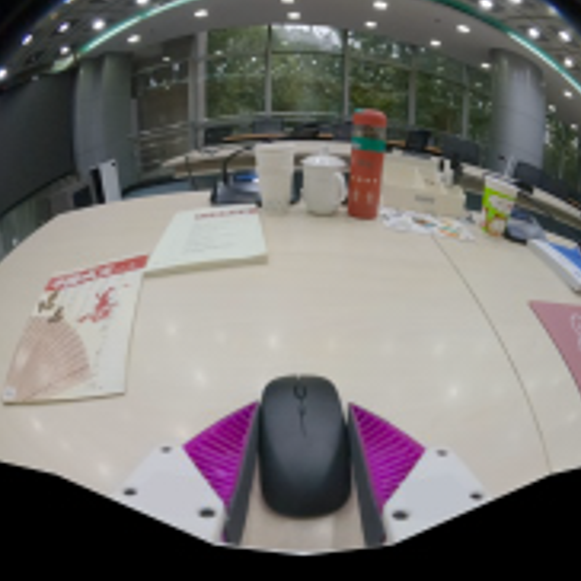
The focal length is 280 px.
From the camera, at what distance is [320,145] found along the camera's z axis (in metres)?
1.887

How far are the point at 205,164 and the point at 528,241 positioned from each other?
5.623 ft

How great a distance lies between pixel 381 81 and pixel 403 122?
0.958m

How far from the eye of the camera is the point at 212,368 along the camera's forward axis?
0.772 feet

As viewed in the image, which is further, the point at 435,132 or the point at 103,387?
the point at 435,132

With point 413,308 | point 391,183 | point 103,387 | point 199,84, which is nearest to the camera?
point 103,387

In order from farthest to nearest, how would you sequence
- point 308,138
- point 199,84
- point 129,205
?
point 199,84, point 308,138, point 129,205

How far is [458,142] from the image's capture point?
98.55 inches

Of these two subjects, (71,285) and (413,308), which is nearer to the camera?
(413,308)

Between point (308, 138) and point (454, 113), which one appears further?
point (454, 113)

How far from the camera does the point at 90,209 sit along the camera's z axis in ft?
2.571

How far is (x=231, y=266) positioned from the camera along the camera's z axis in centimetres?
38.2

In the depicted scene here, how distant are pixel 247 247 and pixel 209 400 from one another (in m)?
0.250

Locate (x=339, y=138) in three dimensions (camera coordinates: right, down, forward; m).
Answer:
(0.483, -1.548, 2.512)

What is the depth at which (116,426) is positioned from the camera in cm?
17.8

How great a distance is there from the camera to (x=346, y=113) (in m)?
4.315

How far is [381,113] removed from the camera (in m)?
0.431

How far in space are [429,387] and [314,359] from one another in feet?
0.351

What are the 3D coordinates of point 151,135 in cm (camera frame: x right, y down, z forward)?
(-272.6, -302.7, 430.0)

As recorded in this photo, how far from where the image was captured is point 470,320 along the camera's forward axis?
0.923 feet

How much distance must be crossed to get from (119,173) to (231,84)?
2561 mm

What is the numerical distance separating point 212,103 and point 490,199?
5266 mm

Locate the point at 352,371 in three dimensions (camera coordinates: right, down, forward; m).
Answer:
(0.054, 0.070, 0.231)
